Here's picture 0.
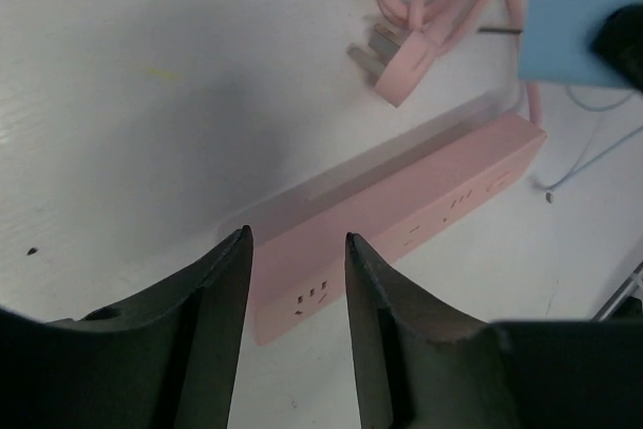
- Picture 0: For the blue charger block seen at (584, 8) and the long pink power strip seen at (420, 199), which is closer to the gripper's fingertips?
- the long pink power strip
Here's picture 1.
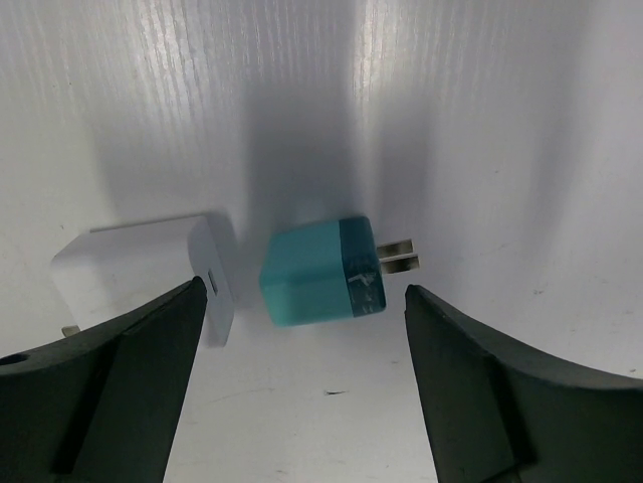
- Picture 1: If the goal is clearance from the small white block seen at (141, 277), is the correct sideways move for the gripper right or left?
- right
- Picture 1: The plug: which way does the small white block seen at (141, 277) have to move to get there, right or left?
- right
